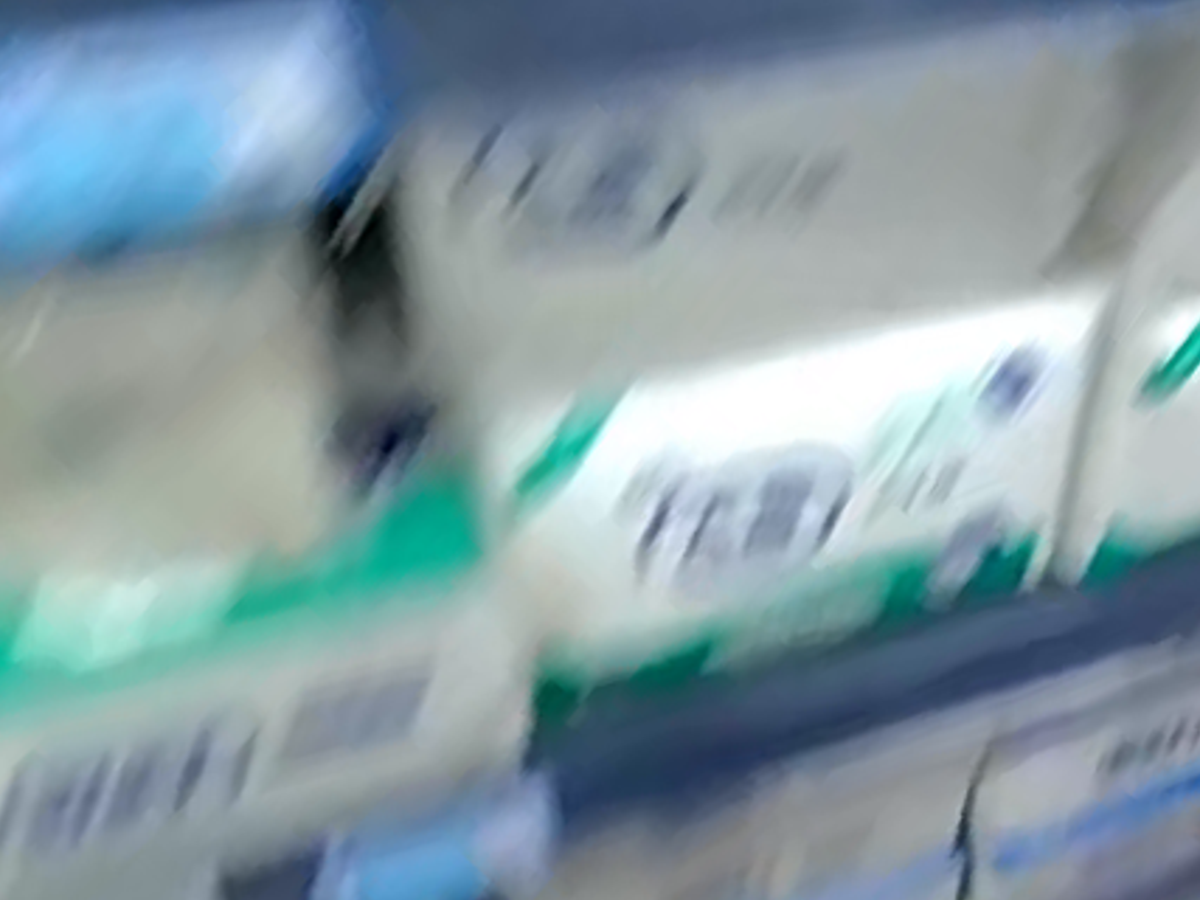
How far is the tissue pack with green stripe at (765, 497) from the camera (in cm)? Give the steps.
Edge pixels: (507, 545), (1082, 402)
Real span ≈ 23.0 cm
Span in the image = √((1082 − 507)² + (545 − 402)²) = 593 px
Focal length ≈ 1650 px
Distance = focal length × real span ÷ span in the image = 1650 × 23.0 ÷ 593 = 64.0 cm
